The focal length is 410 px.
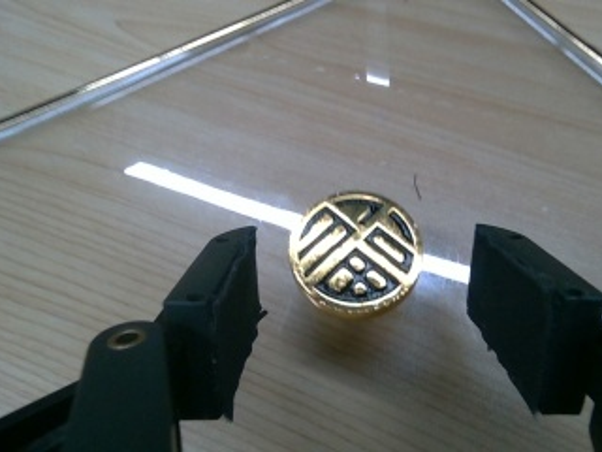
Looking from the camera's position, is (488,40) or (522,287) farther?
(488,40)

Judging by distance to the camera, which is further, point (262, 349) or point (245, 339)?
point (262, 349)

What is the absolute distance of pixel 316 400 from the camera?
0.372ft

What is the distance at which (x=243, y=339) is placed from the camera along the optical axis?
84 millimetres

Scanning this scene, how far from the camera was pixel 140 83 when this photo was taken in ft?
0.574

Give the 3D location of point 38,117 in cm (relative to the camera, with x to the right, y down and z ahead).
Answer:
(-10.6, -4.4, 17.2)

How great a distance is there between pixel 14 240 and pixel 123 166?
43 millimetres

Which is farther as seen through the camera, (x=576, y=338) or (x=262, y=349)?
(x=262, y=349)

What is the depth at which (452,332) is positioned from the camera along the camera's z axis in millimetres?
117

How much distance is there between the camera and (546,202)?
132 mm

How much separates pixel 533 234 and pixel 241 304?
0.326ft

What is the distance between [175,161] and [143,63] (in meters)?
0.057

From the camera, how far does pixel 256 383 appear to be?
0.384ft

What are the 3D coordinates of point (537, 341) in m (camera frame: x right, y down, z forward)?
(0.042, 0.020, 0.069)

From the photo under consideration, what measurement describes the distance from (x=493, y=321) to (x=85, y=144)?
15.6cm

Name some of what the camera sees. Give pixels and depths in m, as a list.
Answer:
- knob (356, 251): 0.111 m

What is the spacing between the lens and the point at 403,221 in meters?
0.110

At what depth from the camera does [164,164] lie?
0.155 metres
